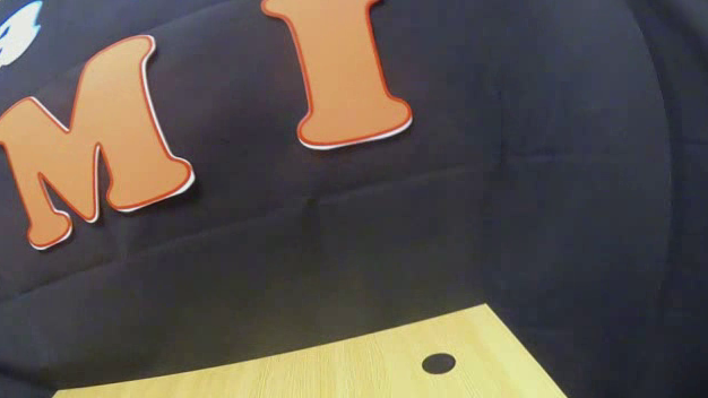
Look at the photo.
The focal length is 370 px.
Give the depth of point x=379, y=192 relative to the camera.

53.3 cm

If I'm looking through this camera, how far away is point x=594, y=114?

49.6 cm

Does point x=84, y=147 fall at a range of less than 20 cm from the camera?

no

